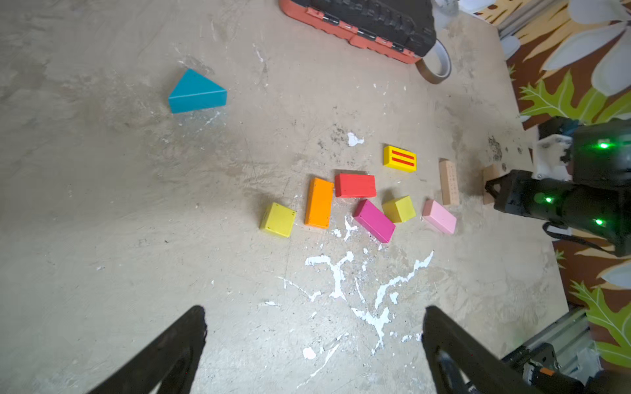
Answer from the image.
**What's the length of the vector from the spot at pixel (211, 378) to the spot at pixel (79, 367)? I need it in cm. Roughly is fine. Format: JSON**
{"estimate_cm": 11}

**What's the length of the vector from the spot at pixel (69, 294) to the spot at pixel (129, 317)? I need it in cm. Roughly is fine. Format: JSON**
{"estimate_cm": 5}

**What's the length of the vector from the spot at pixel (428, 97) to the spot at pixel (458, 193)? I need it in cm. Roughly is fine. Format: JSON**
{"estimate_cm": 18}

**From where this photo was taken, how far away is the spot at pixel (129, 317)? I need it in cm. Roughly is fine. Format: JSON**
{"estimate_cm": 20}

